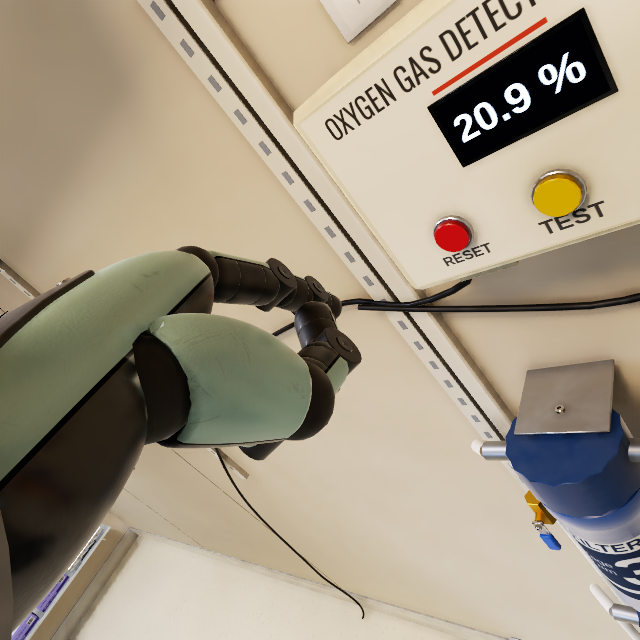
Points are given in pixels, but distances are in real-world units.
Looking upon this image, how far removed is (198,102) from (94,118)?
18.7 centimetres

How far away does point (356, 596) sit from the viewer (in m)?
1.875

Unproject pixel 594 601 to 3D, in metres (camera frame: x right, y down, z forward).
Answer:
(0.584, 0.599, 0.985)

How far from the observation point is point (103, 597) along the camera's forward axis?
10.794 feet

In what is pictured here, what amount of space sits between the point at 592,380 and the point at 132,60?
634mm

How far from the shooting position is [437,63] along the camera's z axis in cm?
29.9

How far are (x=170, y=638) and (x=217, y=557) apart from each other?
454mm

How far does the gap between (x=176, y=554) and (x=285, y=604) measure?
121.9 centimetres

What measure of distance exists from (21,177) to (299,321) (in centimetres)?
85.9

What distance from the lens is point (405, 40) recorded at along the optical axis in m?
0.299

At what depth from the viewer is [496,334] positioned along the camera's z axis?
22.71 inches

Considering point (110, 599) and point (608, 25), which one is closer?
point (608, 25)

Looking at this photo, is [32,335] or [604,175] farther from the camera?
[604,175]

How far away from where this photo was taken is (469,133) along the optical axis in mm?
319

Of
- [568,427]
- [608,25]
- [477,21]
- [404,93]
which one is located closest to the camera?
[608,25]

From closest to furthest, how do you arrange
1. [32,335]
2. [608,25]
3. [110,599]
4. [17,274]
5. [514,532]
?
[32,335]
[608,25]
[514,532]
[17,274]
[110,599]

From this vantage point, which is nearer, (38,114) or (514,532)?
(38,114)

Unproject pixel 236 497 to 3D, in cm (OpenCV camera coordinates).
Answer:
(-29.7, 63.1, 164.6)

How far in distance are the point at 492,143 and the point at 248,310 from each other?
0.530 m

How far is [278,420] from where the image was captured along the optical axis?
9.3 centimetres

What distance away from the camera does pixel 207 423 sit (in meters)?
0.080

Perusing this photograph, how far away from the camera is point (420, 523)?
1.095 m

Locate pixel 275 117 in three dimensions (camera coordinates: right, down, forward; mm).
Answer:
(-45, -207, 473)
